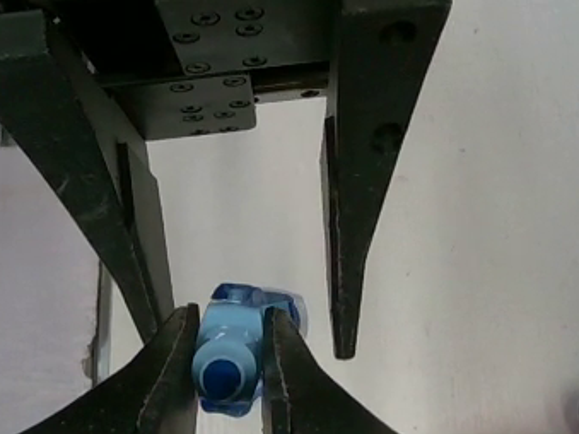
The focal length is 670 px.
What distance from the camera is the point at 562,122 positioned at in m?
0.46

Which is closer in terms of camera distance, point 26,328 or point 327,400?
point 327,400

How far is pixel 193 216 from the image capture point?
0.47m

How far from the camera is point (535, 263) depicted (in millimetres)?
428

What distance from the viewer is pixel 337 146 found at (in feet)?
0.54

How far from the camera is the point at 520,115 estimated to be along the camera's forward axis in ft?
1.52

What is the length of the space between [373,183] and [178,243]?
0.997 feet

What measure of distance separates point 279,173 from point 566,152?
19.2 cm

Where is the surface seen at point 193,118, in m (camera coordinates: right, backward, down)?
(-0.030, -0.210, -0.031)

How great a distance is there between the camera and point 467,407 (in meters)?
0.40

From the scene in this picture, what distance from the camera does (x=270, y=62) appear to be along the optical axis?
0.17 metres

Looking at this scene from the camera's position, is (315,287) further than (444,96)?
No

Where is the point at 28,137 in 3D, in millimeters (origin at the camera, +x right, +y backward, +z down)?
(-60, -152, -18)

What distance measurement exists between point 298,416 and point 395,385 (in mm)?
342

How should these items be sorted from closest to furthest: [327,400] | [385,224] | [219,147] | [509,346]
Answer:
[327,400] < [509,346] < [385,224] < [219,147]

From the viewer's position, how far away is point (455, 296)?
1.402 ft

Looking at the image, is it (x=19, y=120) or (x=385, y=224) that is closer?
(x=19, y=120)

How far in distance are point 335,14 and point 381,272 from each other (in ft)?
1.02

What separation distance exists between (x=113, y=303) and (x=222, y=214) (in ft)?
0.32

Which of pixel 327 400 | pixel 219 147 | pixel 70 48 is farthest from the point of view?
pixel 219 147

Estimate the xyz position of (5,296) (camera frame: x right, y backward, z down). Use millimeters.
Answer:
(-201, -463, 56)

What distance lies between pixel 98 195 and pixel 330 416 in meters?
0.10

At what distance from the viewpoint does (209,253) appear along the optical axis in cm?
45.6
